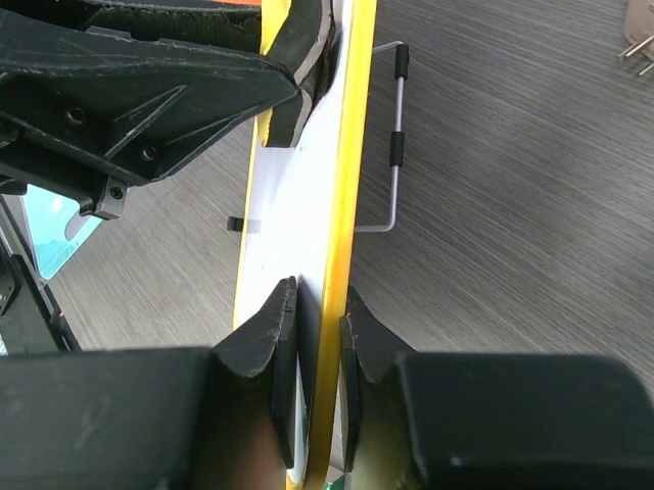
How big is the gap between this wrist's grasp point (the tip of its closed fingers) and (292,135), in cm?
6.6

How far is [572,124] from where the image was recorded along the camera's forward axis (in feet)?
0.872

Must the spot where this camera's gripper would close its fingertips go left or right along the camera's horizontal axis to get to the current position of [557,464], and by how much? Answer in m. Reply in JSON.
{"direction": "right", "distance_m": 0.019}

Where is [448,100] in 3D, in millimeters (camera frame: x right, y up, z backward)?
(93, 113, -312)

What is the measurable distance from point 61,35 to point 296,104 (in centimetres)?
7.5

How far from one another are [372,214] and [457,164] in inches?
3.05

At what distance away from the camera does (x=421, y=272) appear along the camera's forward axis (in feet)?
1.009

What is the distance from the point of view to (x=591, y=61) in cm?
26.4

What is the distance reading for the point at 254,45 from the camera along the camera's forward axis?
0.141 metres

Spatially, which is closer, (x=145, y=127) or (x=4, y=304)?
(x=145, y=127)

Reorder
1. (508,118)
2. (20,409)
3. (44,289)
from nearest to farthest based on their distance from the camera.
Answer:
(20,409) < (508,118) < (44,289)

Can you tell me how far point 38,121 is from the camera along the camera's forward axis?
131 mm

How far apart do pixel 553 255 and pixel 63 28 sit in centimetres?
28.0

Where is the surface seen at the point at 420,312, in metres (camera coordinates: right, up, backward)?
(0.070, -0.052, -0.305)

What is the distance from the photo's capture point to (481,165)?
11.55 inches

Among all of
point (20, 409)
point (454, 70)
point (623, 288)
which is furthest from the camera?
point (454, 70)

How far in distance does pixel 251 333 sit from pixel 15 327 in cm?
70.8

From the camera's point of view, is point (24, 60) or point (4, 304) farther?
point (4, 304)

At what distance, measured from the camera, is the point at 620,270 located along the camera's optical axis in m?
0.244

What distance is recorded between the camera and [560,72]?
0.273m

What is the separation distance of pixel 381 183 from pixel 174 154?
0.650ft

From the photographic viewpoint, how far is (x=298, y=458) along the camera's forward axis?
4.41 inches

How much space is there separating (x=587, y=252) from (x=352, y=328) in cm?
22.4

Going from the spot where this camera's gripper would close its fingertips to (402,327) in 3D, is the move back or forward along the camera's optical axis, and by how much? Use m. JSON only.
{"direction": "forward", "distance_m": 0.161}

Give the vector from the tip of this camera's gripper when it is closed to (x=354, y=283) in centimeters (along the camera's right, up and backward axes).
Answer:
(2.4, -1.4, -18.7)

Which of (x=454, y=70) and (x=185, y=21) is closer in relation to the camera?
(x=185, y=21)

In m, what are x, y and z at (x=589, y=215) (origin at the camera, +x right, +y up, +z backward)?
(0.168, 0.018, -0.256)
